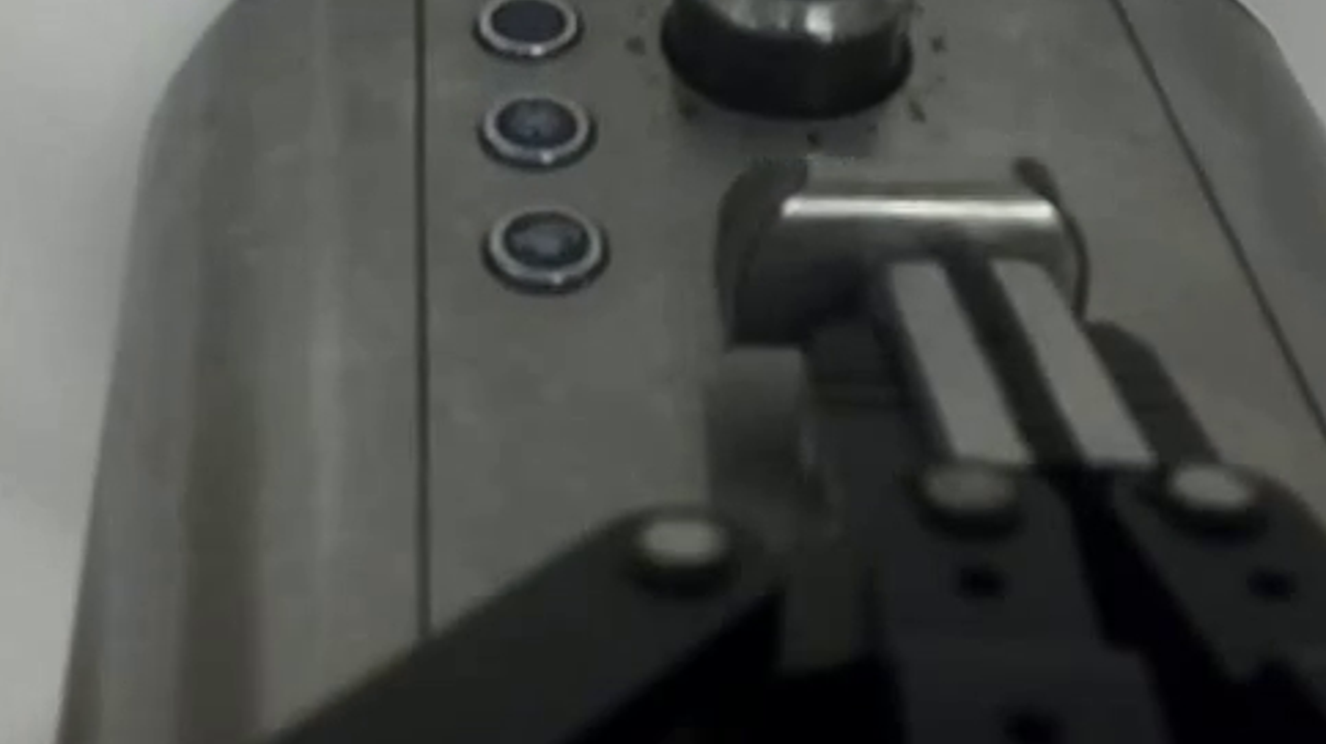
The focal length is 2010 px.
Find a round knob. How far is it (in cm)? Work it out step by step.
Pixel: (789, 4)
Opposite edges: (668, 8), (912, 8)
Apparent span = 912 − 668 = 244 px
Real span ≈ 2.5 cm
Distance = focal length × real span / apparent span = 2010 × 2.5 / 244 = 20.6 cm
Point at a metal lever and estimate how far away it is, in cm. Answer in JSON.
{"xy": [912, 215], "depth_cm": 17.4}
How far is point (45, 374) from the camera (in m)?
0.291
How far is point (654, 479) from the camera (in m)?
0.165
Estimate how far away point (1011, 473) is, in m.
0.130
